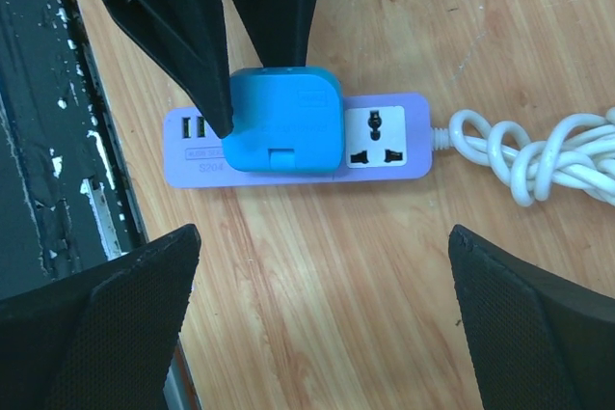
How far to the side of the end effector does the purple power strip at pixel (197,168) lie? Give it in m.
left: 0.078
Left or right: which way must the jaws travel to line up with the blue adapter plug at pixel (284,139)?
left
What is the depth gap between the gripper fingertips and the purple power strip at pixel (197,168), along the approach direction only? Give it in m.
0.081
What's the depth to the blue adapter plug at pixel (284,139)? Give it in m.
0.212
